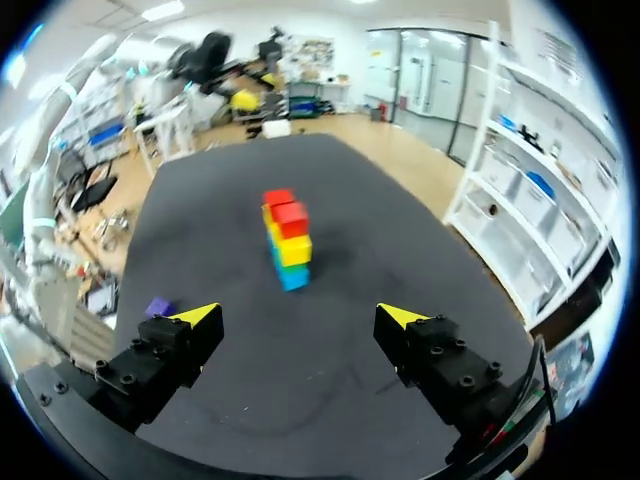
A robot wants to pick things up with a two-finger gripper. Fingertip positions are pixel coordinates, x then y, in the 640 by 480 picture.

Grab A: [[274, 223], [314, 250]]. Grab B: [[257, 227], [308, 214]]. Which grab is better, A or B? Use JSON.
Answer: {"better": "B", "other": "finger_hits_object"}

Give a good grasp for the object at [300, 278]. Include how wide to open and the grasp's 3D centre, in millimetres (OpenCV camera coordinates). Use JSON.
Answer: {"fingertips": [[264, 230], [308, 221]], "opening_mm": 56, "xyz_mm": [-25, -9, 263]}

